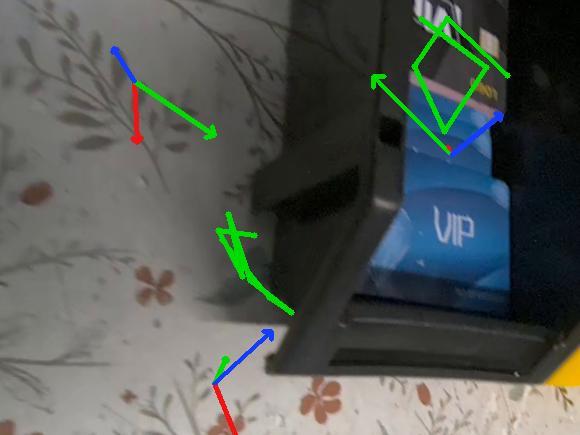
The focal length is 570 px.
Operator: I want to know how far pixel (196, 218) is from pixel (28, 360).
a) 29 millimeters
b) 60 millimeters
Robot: b
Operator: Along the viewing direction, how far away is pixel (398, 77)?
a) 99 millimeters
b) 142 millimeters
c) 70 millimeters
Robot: b
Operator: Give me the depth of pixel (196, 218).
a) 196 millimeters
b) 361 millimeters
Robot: a
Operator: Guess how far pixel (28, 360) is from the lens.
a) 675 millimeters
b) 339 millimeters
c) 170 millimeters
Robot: c
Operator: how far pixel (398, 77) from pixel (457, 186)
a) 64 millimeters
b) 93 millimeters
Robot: b
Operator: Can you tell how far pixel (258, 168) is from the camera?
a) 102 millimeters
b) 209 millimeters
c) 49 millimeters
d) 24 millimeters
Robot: b
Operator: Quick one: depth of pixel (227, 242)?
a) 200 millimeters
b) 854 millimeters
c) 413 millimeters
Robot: a
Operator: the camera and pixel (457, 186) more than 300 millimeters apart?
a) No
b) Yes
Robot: a
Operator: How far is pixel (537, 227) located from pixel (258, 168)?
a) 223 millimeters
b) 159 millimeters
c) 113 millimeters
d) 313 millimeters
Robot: c
